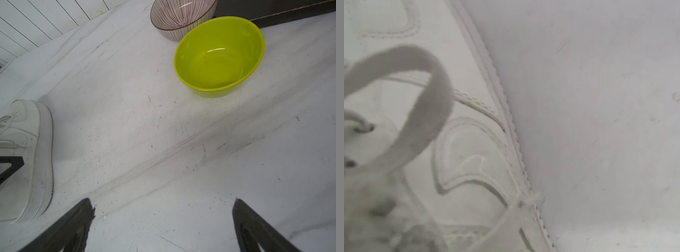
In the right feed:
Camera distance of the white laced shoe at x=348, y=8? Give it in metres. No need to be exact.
about 0.11 m

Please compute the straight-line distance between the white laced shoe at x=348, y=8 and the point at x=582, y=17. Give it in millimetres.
about 105 mm

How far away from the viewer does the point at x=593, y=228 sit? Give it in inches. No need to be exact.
about 6 in

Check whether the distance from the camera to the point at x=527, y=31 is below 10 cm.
no

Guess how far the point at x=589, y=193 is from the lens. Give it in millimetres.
about 155 mm

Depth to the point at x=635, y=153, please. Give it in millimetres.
about 154 mm

